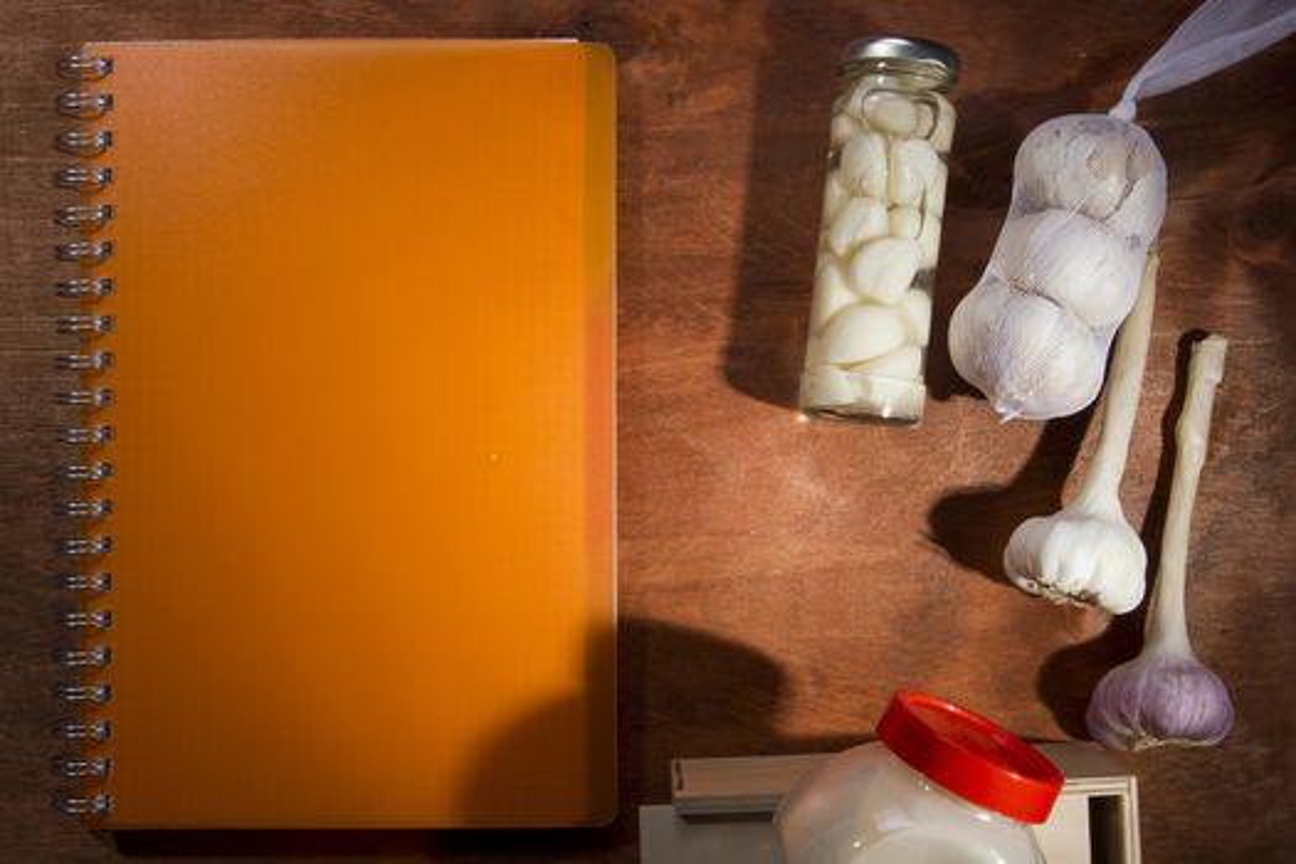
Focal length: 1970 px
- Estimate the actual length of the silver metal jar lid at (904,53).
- Approximately 30 millimeters.
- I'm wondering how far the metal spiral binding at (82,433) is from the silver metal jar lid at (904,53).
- Somewhere around 259 millimeters.
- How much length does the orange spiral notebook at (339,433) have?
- Best guess, 227 millimeters.
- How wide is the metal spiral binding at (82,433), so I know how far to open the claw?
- It's about 15 millimeters across.
